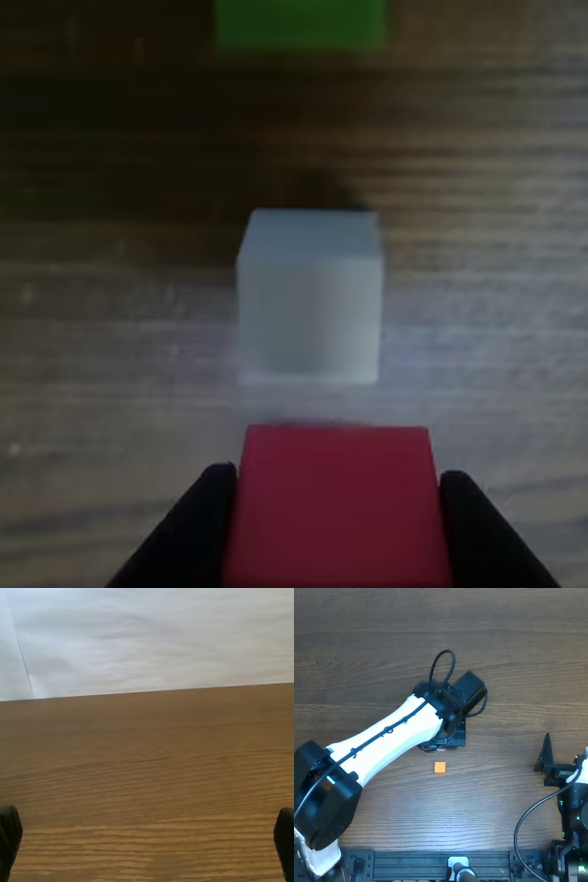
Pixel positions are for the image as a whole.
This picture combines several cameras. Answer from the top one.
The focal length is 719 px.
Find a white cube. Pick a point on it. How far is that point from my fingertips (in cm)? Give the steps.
Where the fingertips would meet: at (328, 514), depth ≈ 9.6 cm
White cube: at (314, 295), depth ≈ 13.5 cm
Ahead = object depth - fingertip depth = 13.5 - 9.6 = 3.9 cm
Right of the fingertips ≈ -0.2 cm
Down from the fingertips ≈ -2.7 cm
Total distance = √(ahead² + right² + down²) = √(3.9² + (-0.2)² + (-2.7)²) = 4.7 cm
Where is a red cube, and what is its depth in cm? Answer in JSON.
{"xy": [337, 522], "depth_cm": 8.6}
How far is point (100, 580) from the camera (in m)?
0.07
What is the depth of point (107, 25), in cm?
13.9
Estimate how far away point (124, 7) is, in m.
0.14
